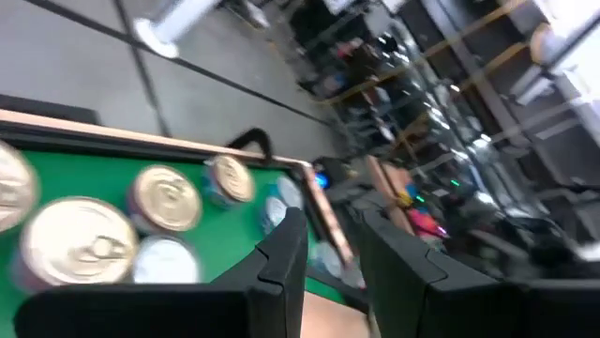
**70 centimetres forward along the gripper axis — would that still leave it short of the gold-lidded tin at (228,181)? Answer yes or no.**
No.

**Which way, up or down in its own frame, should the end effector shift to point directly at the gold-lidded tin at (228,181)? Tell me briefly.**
Move the gripper down.

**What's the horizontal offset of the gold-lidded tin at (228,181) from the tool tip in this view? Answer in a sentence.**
The left/right gap between the gripper fingers and the gold-lidded tin at (228,181) measures 0.132 metres left.

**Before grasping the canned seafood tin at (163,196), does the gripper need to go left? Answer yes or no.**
Yes.

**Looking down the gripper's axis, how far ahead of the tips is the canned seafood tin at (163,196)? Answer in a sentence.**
Along where the gripper points, the separation between its tips and the canned seafood tin at (163,196) is 0.235 metres.

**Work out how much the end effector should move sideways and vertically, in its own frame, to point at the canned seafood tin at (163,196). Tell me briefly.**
Go 0.179 metres left and 0.097 metres down.

